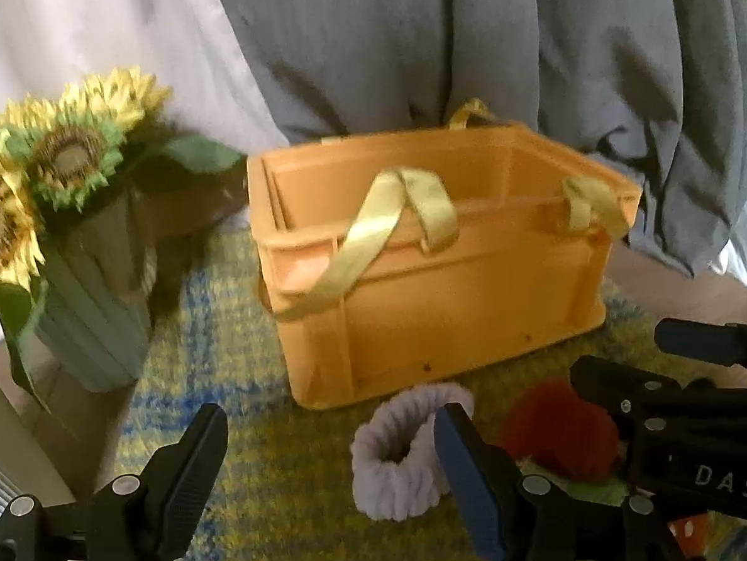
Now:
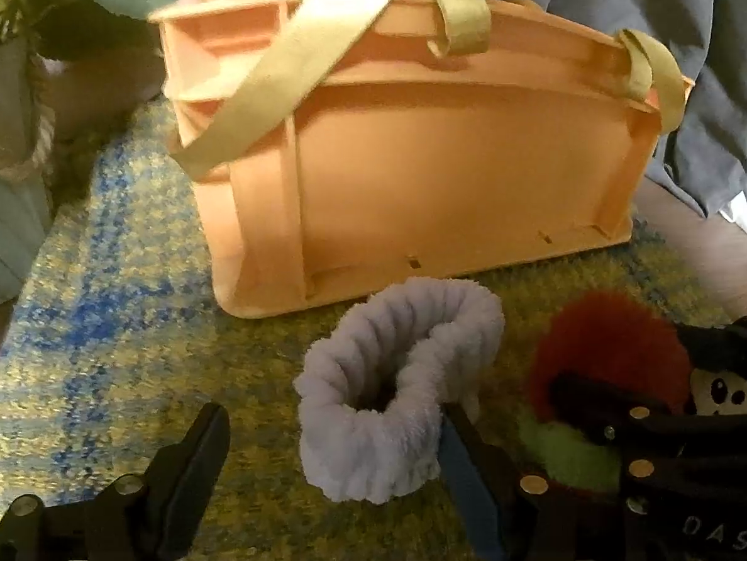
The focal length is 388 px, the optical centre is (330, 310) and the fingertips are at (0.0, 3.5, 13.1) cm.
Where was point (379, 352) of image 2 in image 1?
[397, 430]
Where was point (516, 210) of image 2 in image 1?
[501, 322]
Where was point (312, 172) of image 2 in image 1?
[355, 319]
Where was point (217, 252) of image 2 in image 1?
[293, 366]
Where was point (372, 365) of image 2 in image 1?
[395, 438]
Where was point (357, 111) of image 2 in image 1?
[382, 282]
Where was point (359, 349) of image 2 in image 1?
[386, 429]
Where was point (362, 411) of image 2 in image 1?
[385, 462]
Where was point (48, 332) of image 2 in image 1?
[164, 416]
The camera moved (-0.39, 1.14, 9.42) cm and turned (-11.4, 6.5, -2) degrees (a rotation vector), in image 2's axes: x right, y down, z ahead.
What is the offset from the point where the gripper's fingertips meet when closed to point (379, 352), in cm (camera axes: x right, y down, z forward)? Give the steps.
Same point in image 1: (397, 430)
Lens distortion: too large to triangulate
Depth by eye ≈ 12.0 cm
Right of the camera = (x − centre x) × depth ÷ focal length = (379 − 330) × 12.0 ÷ 388 = 1.5 cm
Down from the camera = (y − centre y) × depth ÷ focal length = (352 − 310) × 12.0 ÷ 388 = 1.3 cm
From the fingertips = (right, down, depth) − fingertips = (1.5, 1.3, 12.0) − (0.0, 3.5, 13.1) = (1.5, -2.2, -1.1) cm
Between the fingers? no
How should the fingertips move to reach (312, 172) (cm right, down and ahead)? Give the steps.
Same point in image 1: (355, 319)
Lens distortion: too large to triangulate
Depth by eye ≈ 14.0 cm
Right of the camera ≈ -0.7 cm
Down from the camera ≈ -5.2 cm
From the fingertips = (right, down, depth) − fingertips = (-0.7, -5.2, 14.0) − (0.0, 3.5, 13.1) = (-0.7, -8.7, 0.9) cm
Between the fingers? no
